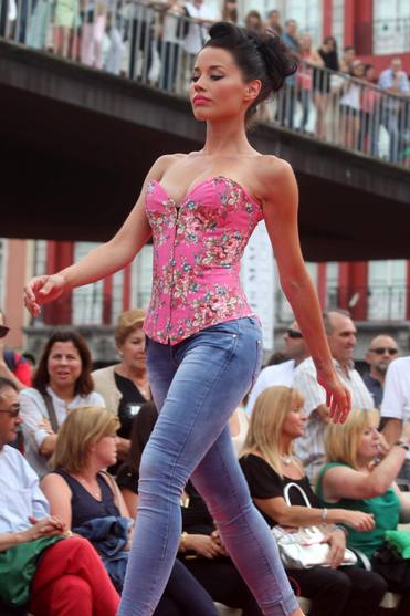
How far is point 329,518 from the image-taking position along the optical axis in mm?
12852

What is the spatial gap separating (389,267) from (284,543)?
183ft

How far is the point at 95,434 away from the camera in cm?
1176

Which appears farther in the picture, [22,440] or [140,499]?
[22,440]

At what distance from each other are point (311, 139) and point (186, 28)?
4092 mm

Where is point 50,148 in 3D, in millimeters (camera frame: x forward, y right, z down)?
(33128, -2042, -2101)

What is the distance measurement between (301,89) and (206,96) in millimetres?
25928

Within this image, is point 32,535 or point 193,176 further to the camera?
point 32,535

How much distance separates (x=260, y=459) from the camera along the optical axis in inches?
497

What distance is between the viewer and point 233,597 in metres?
12.3

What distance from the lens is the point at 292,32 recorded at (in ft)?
113

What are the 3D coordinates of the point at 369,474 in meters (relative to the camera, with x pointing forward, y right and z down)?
(13.52, 0.89, 0.90)

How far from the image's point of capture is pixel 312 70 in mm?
33058

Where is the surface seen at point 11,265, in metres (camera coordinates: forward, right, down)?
(77.96, -6.01, -1.31)

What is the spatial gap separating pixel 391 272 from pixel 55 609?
190 feet

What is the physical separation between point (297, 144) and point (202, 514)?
68.4 feet

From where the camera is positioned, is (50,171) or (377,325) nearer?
(50,171)

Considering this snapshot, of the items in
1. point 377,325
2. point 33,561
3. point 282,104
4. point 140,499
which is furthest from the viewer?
point 377,325

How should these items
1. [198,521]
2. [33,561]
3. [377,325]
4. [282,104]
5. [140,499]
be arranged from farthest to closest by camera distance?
[377,325] > [282,104] > [198,521] > [33,561] > [140,499]

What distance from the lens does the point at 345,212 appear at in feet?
128

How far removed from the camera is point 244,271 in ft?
94.1

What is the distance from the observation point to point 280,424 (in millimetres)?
12604

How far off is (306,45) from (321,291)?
34.2 metres
